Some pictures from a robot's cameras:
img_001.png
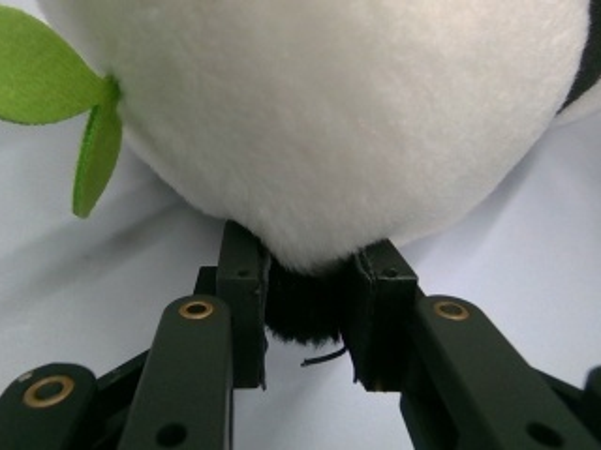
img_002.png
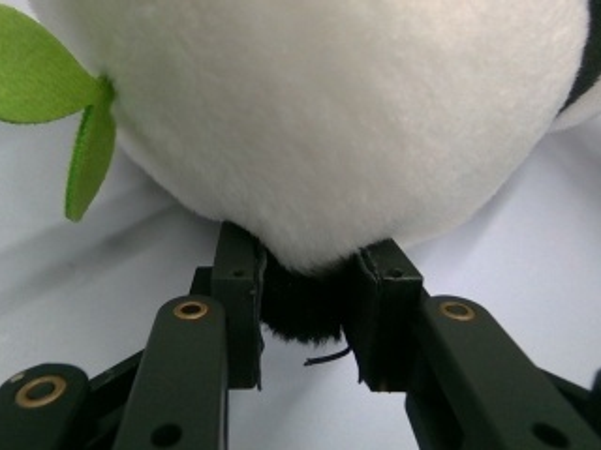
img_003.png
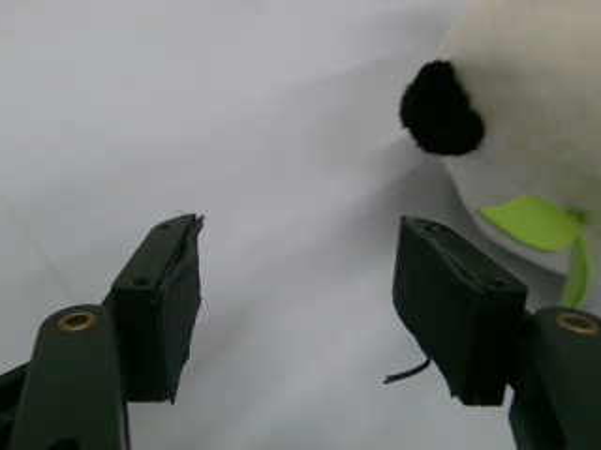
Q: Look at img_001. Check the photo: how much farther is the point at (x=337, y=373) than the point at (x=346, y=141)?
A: 6.4 cm more distance.
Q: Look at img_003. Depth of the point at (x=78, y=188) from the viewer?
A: The depth is 15.0 cm.
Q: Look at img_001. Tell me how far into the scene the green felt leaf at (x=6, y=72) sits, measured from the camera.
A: 6.7 cm.
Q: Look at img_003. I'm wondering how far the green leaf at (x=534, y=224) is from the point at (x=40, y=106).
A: Just about 19.7 cm.
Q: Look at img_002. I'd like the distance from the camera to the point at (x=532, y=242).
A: Close to 22.2 cm.
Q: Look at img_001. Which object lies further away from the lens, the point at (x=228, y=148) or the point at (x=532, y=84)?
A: It's the point at (x=532, y=84).
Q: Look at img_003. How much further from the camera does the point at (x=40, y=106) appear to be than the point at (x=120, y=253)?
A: About 2.4 cm further away.
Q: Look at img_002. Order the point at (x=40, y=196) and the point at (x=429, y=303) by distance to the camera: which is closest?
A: That's the point at (x=429, y=303).
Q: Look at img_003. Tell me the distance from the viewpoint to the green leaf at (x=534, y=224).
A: About 14.2 cm from the camera.
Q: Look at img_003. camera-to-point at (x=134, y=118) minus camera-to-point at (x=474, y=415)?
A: Depth difference is 2.7 cm.
